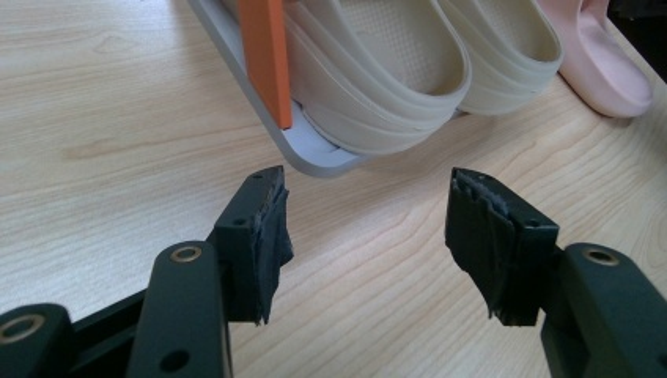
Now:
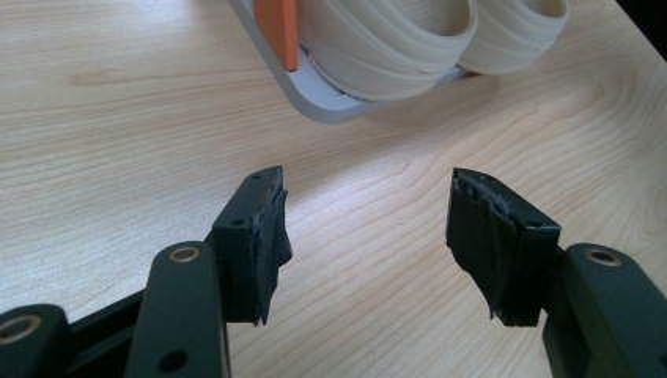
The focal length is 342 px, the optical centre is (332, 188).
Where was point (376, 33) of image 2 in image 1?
[370, 96]
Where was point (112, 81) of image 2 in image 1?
[105, 151]
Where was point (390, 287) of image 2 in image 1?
[391, 350]
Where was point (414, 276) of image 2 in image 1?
[414, 335]
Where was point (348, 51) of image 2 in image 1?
[342, 110]
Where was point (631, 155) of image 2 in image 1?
[632, 183]
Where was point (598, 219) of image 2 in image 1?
hidden
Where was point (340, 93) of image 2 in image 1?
[335, 148]
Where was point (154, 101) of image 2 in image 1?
[148, 170]
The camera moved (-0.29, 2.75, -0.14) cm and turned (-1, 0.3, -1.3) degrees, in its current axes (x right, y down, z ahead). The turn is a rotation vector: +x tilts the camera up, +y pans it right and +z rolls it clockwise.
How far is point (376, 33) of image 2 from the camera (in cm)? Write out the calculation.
Same point in image 1: (370, 96)
Lens distortion: small
Without the rotation = (370, 96) rotated by (1, -0.3, 1.3) degrees = (371, 90)
Disparity in y = 90 - 33 = 57 px
Pixels from centre = 90 - 188 = -98 px
Depth = (focal length * move down - pixels from centre * move ahead) / disparity = (342 * 2.75 - (-98) * (-0.14)) / 57 = (940.5 - 13.72) / 57 = 926.78 / 57 = 16.3 cm
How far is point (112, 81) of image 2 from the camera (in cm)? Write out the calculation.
Same point in image 1: (105, 151)
Lens distortion: small
Without the rotation = (105, 151) rotated by (1, -0.3, 1.3) degrees = (103, 140)
Disparity in y = 140 - 81 = 59 px
Pixels from centre = 140 - 188 = -48 px
Depth = (focal length * move down - pixels from centre * move ahead) / disparity = (342 * 2.75 - (-48) * (-0.14)) / 59 = (940.5 - 6.72) / 59 = 933.78 / 59 = 15.8 cm
